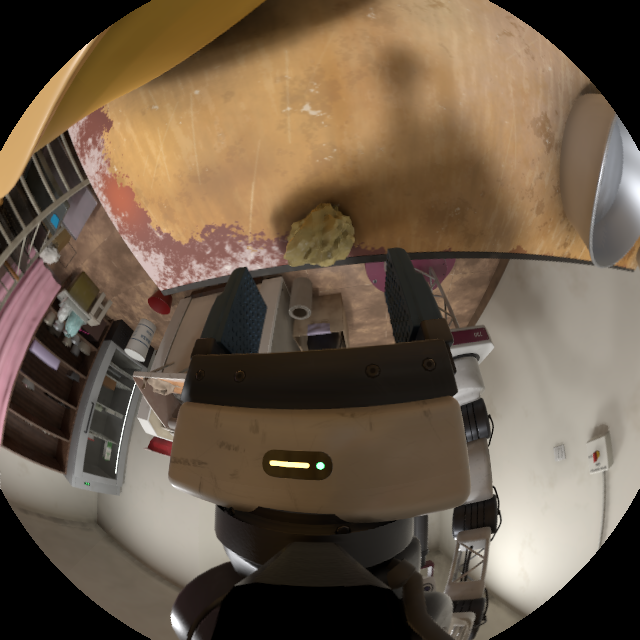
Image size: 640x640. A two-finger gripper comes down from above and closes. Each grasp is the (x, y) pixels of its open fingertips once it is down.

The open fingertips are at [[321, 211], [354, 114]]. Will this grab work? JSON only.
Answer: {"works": false, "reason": "finger_hits_object"}

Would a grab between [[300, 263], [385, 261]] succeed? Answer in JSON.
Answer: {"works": false, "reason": "slips"}

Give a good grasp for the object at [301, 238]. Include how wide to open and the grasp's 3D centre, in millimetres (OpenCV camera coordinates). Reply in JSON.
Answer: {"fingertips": [[272, 231], [367, 233]], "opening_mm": 72, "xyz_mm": [0, -66, 153]}

